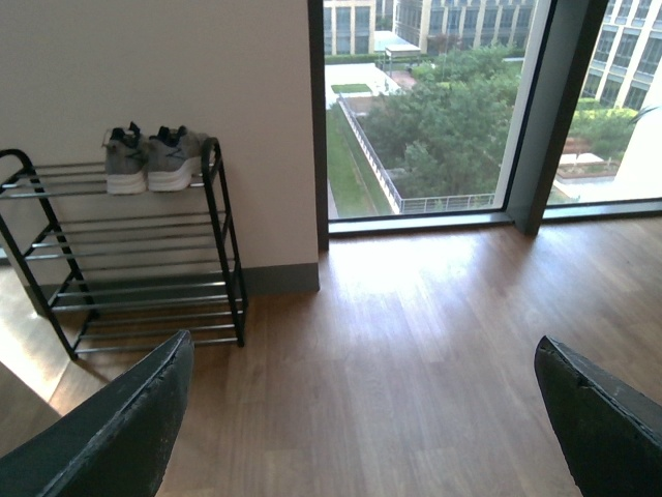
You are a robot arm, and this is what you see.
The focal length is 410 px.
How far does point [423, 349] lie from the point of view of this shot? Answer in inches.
43.6 in
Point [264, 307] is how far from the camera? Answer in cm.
124.5 cm
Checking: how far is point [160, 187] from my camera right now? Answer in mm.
831 mm
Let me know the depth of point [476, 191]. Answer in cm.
154.0 cm
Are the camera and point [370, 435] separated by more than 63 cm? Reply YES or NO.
YES
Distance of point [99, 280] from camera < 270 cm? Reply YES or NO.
YES
